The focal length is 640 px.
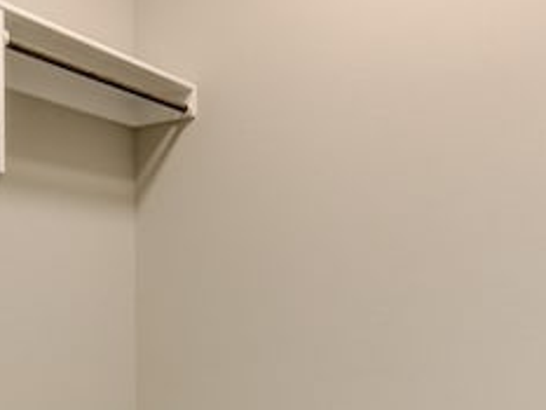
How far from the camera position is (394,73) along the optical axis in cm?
202

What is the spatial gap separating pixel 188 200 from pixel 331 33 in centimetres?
72

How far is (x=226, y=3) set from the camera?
2312 mm

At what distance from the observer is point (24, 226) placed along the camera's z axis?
196cm

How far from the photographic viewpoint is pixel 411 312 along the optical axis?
191 cm

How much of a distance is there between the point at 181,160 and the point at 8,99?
2.10ft

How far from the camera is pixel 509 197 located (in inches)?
72.5

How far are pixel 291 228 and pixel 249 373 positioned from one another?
0.51m

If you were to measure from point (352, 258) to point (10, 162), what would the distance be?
1106mm

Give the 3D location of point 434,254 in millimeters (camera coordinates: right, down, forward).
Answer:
(447, 153, 1905)

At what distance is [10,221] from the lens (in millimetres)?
1911

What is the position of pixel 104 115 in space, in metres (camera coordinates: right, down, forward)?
(-0.61, -0.31, 2.27)

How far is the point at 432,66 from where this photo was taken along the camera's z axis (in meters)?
1.98

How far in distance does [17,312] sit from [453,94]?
1443 mm

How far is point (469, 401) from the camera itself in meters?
1.81

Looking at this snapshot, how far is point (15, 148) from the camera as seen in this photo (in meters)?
1.96

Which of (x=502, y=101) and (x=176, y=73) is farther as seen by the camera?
(x=176, y=73)

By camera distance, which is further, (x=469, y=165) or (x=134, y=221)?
(x=134, y=221)

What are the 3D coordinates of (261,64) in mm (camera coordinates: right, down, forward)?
(-58, -451, 2219)

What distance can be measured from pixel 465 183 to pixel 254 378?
89cm

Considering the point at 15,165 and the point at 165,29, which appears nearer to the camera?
the point at 15,165
